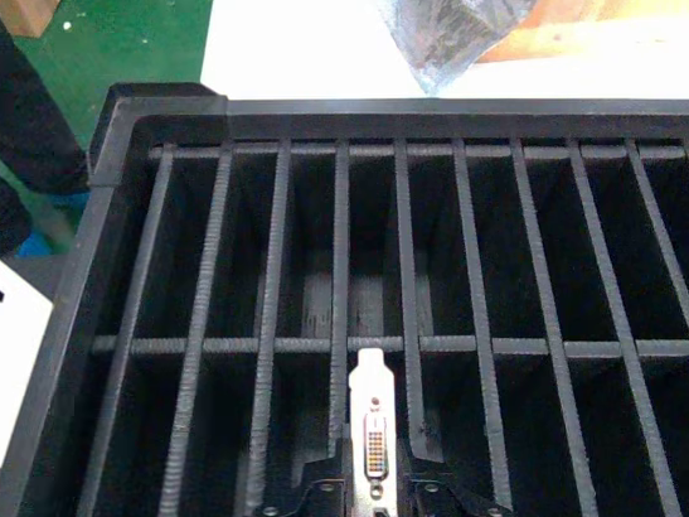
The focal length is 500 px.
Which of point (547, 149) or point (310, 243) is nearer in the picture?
point (547, 149)

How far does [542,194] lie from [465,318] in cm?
12.5

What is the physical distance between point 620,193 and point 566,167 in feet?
0.13

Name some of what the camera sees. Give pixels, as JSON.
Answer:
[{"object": "graphics card", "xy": [374, 447]}]

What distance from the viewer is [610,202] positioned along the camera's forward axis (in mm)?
330

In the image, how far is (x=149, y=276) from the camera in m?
0.26

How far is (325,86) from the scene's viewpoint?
21.59 inches

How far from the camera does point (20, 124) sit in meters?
1.13

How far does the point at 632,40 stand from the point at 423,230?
40.3cm

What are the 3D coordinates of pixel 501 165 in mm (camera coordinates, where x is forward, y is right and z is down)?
(318, 100, -59)

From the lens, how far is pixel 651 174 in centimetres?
32.5

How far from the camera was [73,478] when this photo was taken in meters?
0.20

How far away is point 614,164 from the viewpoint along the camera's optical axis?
321 millimetres

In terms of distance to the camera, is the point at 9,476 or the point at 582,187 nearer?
the point at 9,476

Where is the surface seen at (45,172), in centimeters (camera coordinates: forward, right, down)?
(124.6, -76.0, -22.0)

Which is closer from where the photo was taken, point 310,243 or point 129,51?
point 310,243

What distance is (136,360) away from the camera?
0.23 meters

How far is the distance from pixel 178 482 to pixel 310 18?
1.862 ft
